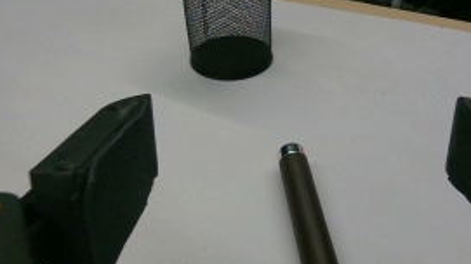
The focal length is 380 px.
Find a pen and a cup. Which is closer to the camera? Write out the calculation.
Pen: pixel (310, 226), depth: about 20.3 cm
Cup: pixel (232, 13), depth: about 31.5 cm
Depths: 20.3 < 31.5
Answer: pen
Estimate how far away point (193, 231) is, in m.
0.22
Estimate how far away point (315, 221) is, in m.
0.21
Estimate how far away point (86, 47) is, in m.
0.41
